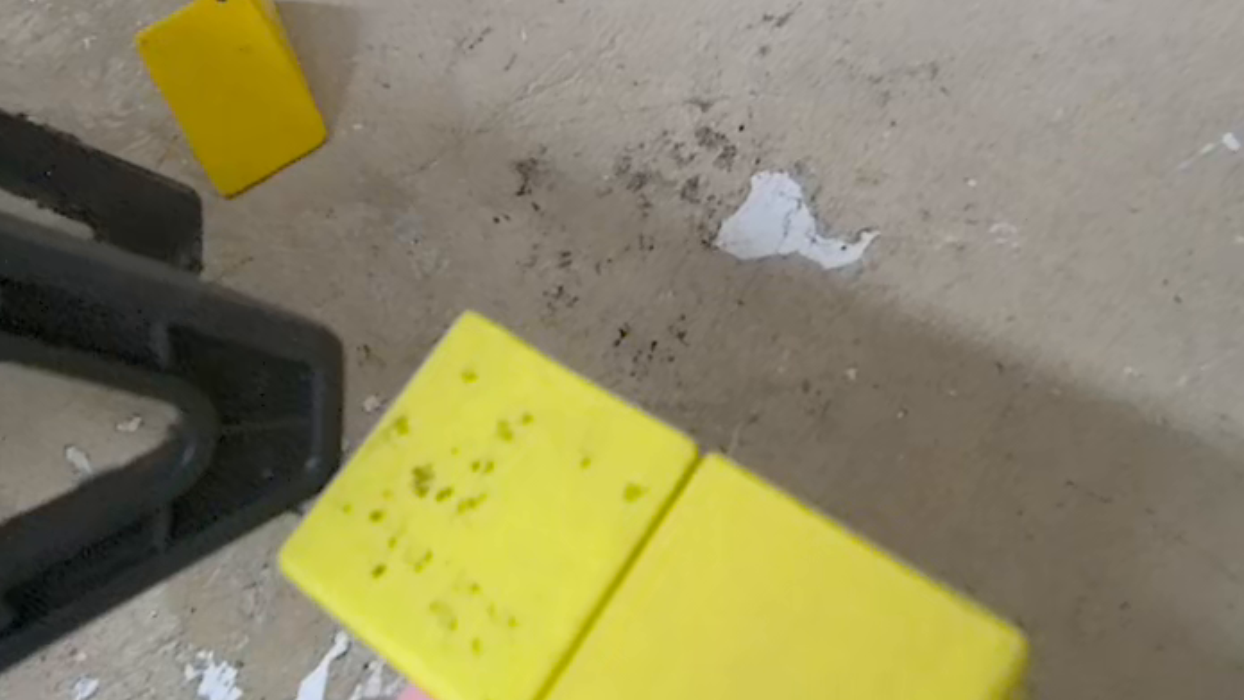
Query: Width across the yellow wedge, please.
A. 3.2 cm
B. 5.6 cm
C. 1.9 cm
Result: A. 3.2 cm
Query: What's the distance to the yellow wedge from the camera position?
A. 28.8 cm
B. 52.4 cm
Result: A. 28.8 cm
